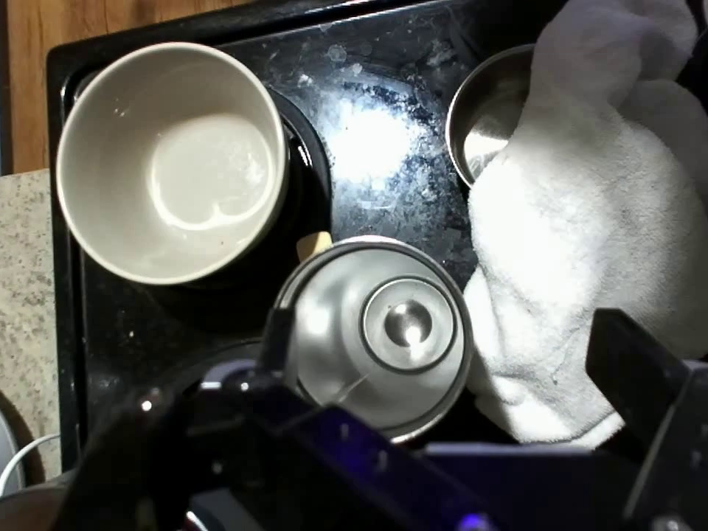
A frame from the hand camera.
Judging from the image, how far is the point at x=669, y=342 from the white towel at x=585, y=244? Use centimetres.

7.0 cm

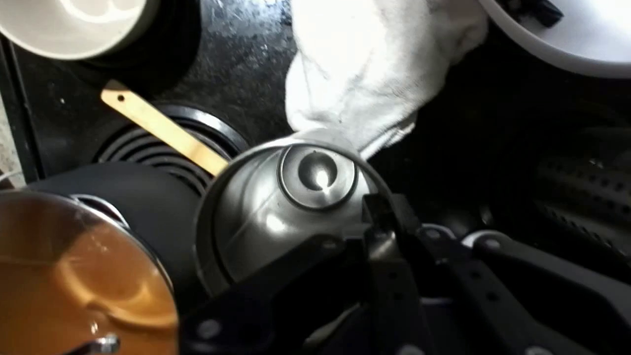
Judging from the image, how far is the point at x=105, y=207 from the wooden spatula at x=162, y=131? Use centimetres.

13.1 cm

